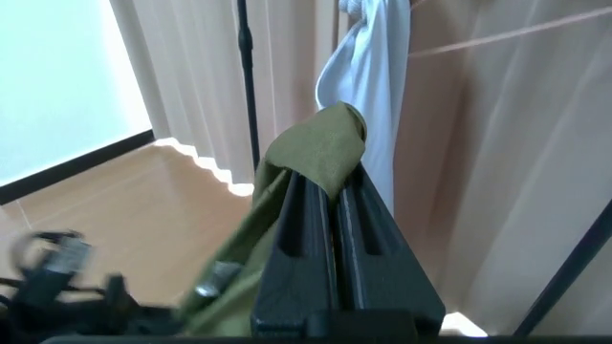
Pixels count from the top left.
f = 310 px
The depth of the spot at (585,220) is 611 mm.
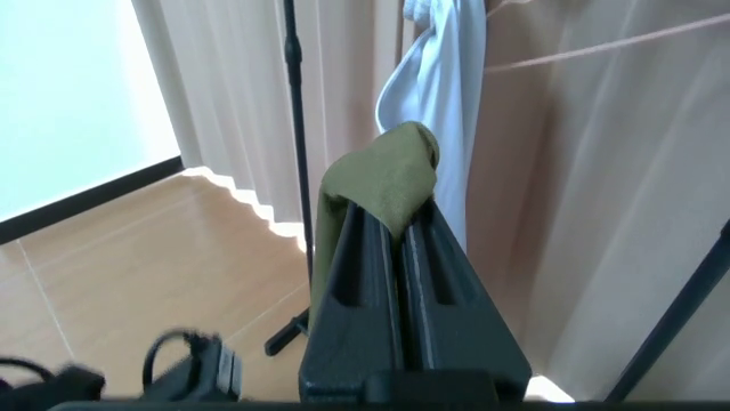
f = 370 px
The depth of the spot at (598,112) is 602 mm.
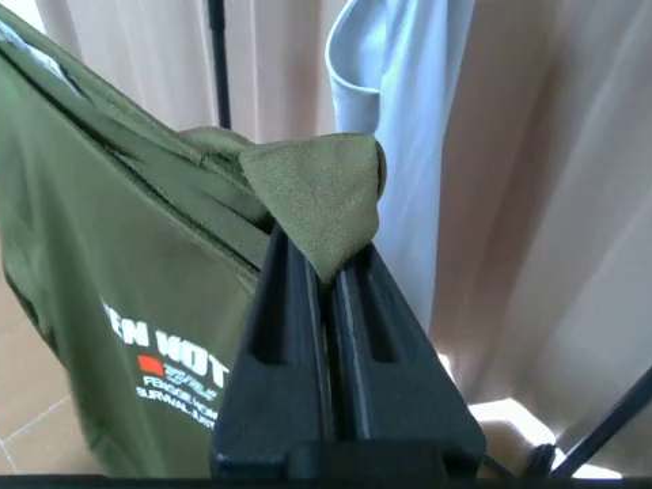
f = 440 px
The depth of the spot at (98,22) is 1036 mm.
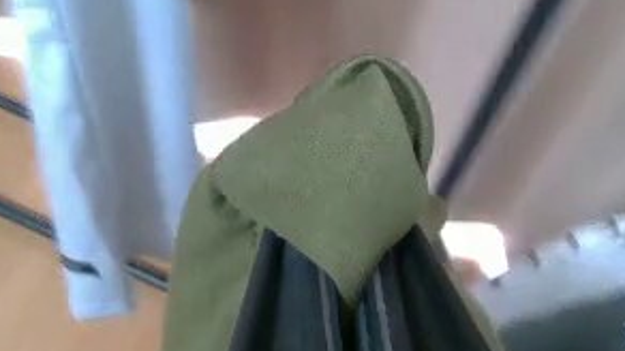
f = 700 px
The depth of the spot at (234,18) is 884 mm.
